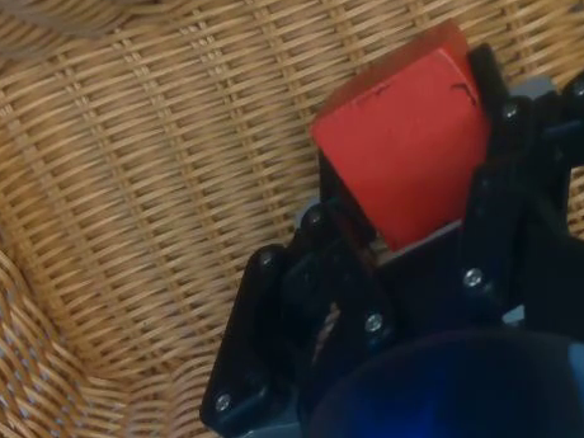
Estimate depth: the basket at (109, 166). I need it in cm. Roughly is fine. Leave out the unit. 30
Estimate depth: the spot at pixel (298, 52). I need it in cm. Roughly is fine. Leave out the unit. 28
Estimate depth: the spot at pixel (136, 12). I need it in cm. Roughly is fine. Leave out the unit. 27
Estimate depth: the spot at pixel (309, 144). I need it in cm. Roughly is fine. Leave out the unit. 29
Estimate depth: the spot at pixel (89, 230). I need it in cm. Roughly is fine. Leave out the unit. 31
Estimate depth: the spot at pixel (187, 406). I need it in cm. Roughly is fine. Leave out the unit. 30
